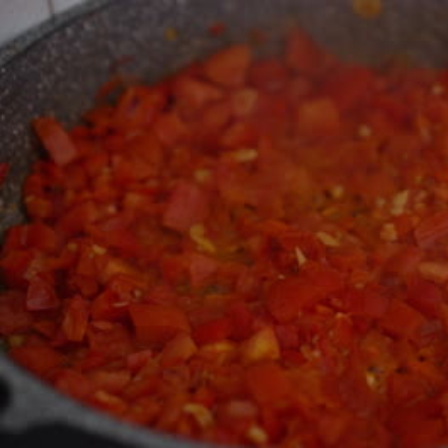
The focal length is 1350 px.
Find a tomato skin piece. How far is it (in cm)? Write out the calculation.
Position in the image: (158, 321)
Edges: (129, 316), (189, 324)
Size in the image = √((189 − 129)² + (324 − 316)²) = 61 px
True size ≈ 1.9 cm
Distance = focal length × true size ÷ size in the image = 1350 × 1.9 ÷ 61 = 42.0 cm
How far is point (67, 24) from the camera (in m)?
0.47
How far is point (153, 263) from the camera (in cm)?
46.0
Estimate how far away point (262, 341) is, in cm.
41.6
